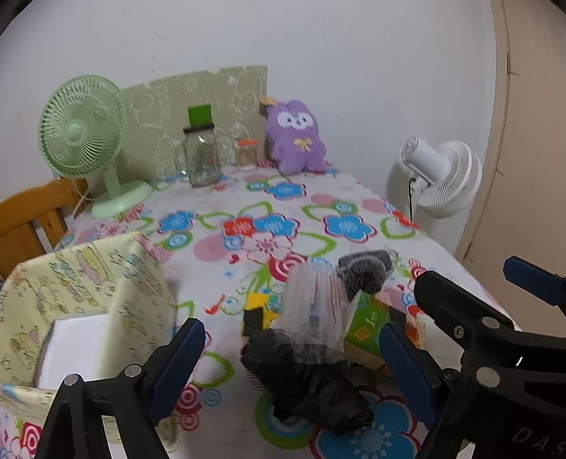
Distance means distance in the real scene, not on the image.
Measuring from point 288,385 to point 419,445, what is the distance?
0.387 feet

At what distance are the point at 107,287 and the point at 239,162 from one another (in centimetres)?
47.8

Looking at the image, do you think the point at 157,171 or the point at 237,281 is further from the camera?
the point at 157,171

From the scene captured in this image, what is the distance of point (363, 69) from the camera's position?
0.611 metres

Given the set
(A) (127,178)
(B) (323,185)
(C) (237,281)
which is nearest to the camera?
(C) (237,281)

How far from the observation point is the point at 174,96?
528 millimetres

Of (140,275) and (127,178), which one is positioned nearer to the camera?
(140,275)

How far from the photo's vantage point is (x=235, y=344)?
0.201 meters

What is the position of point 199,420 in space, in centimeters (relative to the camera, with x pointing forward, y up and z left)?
(13.6, -14.4, 6.7)

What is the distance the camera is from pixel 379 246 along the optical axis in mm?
322

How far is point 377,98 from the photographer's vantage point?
26.39 inches

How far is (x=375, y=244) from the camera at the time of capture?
0.326 meters

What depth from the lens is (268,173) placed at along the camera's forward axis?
23.11 inches

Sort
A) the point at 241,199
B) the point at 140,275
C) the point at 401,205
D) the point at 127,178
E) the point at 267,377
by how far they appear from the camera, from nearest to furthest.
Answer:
the point at 267,377
the point at 140,275
the point at 241,199
the point at 127,178
the point at 401,205

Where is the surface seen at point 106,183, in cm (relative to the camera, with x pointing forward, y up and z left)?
(46.8, 12.2, 42.3)

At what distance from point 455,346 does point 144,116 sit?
77.1 cm

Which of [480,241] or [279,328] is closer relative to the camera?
[279,328]

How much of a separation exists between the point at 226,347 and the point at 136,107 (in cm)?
63.4

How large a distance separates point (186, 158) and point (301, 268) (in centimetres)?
41.5

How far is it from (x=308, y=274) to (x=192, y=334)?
131mm

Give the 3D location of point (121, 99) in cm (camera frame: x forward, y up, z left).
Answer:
(33.8, 25.6, 30.5)

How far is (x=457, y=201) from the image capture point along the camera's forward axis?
0.586 m

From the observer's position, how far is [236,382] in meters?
0.168
